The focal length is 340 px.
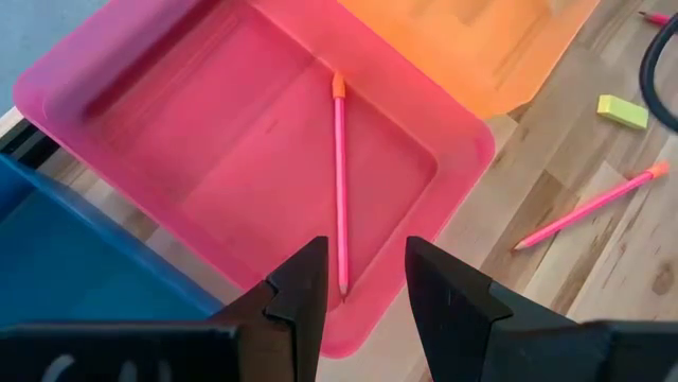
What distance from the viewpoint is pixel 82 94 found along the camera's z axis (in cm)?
23.7

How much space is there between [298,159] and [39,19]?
22.7cm

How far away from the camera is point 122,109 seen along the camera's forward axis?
0.264 meters

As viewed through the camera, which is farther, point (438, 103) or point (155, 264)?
point (438, 103)

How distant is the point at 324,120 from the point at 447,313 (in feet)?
0.770

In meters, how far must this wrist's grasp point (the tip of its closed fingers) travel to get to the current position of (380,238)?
0.176

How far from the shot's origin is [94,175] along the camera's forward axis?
0.843ft

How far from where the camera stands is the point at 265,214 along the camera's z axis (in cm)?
27.1

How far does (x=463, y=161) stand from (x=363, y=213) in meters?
0.089

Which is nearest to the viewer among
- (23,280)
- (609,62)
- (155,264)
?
(155,264)

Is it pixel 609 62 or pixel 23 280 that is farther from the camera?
pixel 609 62

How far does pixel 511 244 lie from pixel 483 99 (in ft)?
0.428

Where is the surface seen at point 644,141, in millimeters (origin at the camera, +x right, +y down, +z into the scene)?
(302, -53, 338)

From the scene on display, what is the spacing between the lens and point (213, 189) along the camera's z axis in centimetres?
26.8

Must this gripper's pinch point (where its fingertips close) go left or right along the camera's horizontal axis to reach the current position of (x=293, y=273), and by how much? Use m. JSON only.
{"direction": "left", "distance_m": 0.021}

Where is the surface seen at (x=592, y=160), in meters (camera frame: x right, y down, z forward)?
(0.241, -0.032, 0.326)

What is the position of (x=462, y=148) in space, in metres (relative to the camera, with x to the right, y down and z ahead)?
(0.094, -0.036, 0.268)

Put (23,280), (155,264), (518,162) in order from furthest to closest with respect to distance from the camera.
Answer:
(518,162) → (23,280) → (155,264)

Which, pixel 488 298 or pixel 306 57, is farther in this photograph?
pixel 306 57

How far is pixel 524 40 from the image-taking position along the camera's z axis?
332 mm

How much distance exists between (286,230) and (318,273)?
0.197m

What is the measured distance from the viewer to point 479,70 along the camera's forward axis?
1.049 ft

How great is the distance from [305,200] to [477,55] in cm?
21.1

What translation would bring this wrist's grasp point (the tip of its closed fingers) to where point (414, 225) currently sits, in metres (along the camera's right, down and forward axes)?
(0.048, 0.006, 0.165)

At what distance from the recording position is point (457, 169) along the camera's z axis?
27.8 centimetres

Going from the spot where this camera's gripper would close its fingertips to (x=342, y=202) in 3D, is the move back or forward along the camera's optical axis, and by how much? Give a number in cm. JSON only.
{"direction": "forward", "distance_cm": 16.8}

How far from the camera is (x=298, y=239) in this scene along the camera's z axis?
27.3cm
